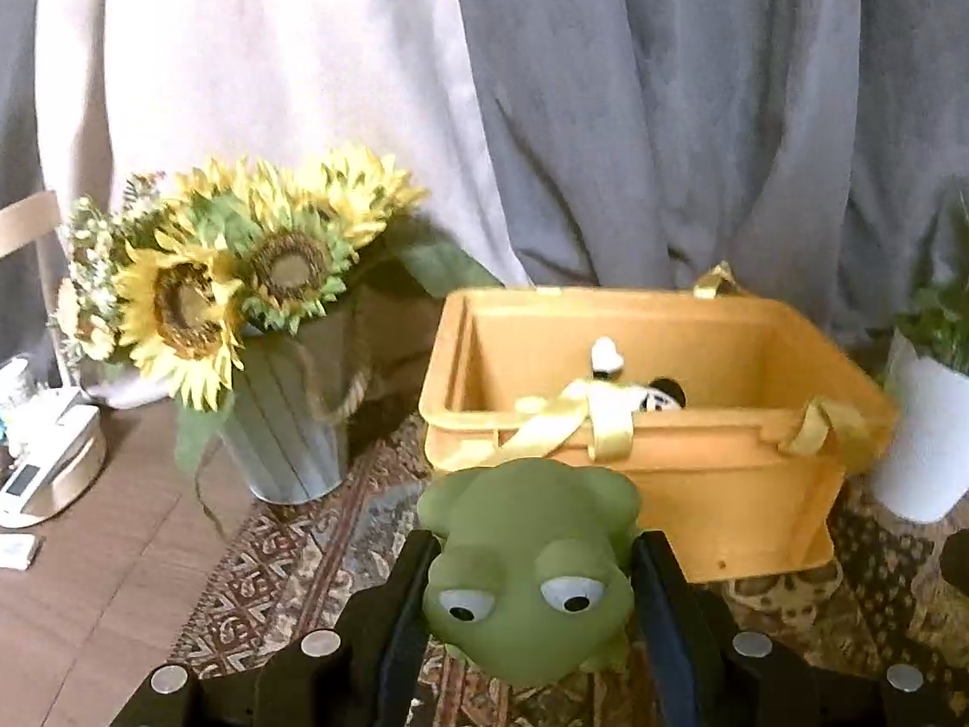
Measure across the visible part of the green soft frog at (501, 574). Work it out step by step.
Actual size ≈ 3.5 cm
Edges: (429, 574), (627, 574)
Size in the image = 627 − 429 = 198 px
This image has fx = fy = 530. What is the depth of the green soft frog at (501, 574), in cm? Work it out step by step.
Depth = focal length × actual size / size in the image = 530 × 3.5 / 198 = 9.4 cm
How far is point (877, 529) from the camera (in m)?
0.38
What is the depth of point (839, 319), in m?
0.52
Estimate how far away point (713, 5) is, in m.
0.31
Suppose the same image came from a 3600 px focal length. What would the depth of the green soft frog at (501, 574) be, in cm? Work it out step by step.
Depth = focal length × actual size / size in the image = 3600 × 3.5 / 198 = 63.6 cm
